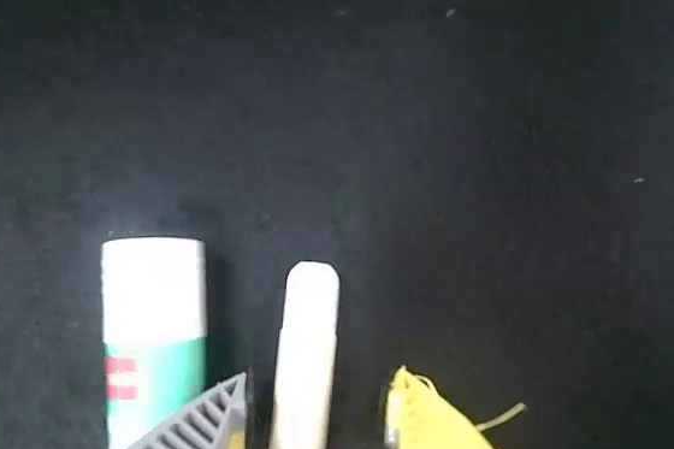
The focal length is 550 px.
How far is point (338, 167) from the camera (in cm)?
12.4
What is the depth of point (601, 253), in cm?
12.1
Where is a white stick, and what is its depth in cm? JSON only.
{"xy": [302, 397], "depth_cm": 12.2}
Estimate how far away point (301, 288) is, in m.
0.122
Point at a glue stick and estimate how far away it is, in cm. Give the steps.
Location: (153, 337)
Endpoints: (105, 347), (205, 345)
Size in the image = √((205 - 105)² + (347 - 345)²) = 100 px
True size ≈ 2.1 cm
Distance from the camera = focal length · true size / size in the image = 550 · 2.1 / 100 = 11.6 cm
